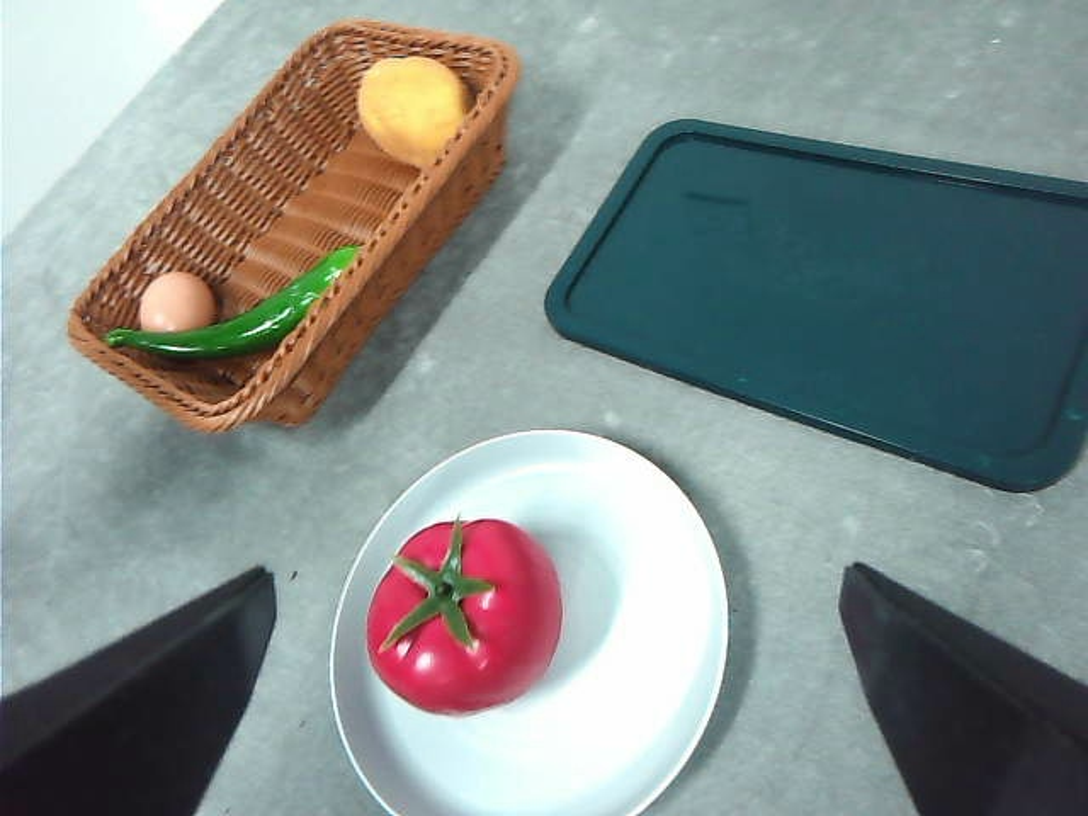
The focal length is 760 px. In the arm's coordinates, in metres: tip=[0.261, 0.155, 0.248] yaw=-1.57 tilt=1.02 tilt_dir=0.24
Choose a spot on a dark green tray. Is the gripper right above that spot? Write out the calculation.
Dark green tray: at (889, 301)
Where the gripper would land: (763, 791)
Error right in the image ≈ 0.091 m
Error up in the image ≈ 0.206 m
Image right, in the arm's axes = (cos(yaw), sin(yaw)) = (cos(-1.57), sin(-1.57)) = (0.001, -1.000)
Image up, in the arm's axes = (-sin(yaw), cos(yaw)) = (1.000, 0.001)
Move = error right · image right + error up · image up = 0.091 · (0.001, -1.000) + 0.206 · (1.000, 0.001) = (0.206, -0.091) m
Goal = tip + move = (0.261, 0.155) + (0.206, -0.091) = (0.467, 0.064) m
Distance to move = √(0.206² + (-0.091)²) = 0.225 m
Lined up (within 0.02 m)? 0.225 ≥ 0.02, so no
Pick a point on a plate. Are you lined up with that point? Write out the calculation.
Plate: at (609, 723)
Where the gripper would land: (763, 791)
Error right in the image ≈ -0.057 m
Error up in the image ≈ 0.027 m
Image right, in the arm's axes = (cos(yaw), sin(yaw)) = (cos(-1.57), sin(-1.57)) = (0.001, -1.000)
Image up, in the arm's axes = (-sin(yaw), cos(yaw)) = (1.000, 0.001)
Move = error right · image right + error up · image up = -0.057 · (0.001, -1.000) + 0.027 · (1.000, 0.001) = (0.027, 0.057) m
Goal = tip + move = (0.261, 0.155) + (0.027, 0.057) = (0.288, 0.212) m
Distance to move = √(0.027² + 0.057²) = 0.063 m
Lined up (within 0.02 m)? 0.063 ≥ 0.02, so no
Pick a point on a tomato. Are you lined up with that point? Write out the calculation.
Tomato: at (466, 607)
Where the gripper would land: (763, 791)
Error right in the image ≈ -0.096 m
Error up in the image ≈ 0.060 m
Image right, in the arm's axes = (cos(yaw), sin(yaw)) = (cos(-1.57), sin(-1.57)) = (0.001, -1.000)
Image up, in the arm's axes = (-sin(yaw), cos(yaw)) = (1.000, 0.001)
Move = error right · image right + error up · image up = -0.096 · (0.001, -1.000) + 0.060 · (1.000, 0.001) = (0.060, 0.096) m
Goal = tip + move = (0.261, 0.155) + (0.060, 0.096) = (0.321, 0.251) m
Distance to move = √(0.060² + 0.096²) = 0.113 m
Lined up (within 0.02 m)? 0.113 ≥ 0.02, so no
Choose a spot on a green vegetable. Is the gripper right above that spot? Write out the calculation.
Green vegetable: at (269, 322)
Where the gripper would land: (763, 791)
Error right in the image ≈ -0.243 m
Error up in the image ≈ 0.253 m
Image right, in the arm's axes = (cos(yaw), sin(yaw)) = (cos(-1.57), sin(-1.57)) = (0.001, -1.000)
Image up, in the arm's axes = (-sin(yaw), cos(yaw)) = (1.000, 0.001)
Move = error right · image right + error up · image up = -0.243 · (0.001, -1.000) + 0.253 · (1.000, 0.001) = (0.253, 0.243) m
Goal = tip + move = (0.261, 0.155) + (0.253, 0.243) = (0.514, 0.398) m
Distance to move = √(0.253² + 0.243²) = 0.351 m
Lined up (within 0.02 m)? 0.351 ≥ 0.02, so no
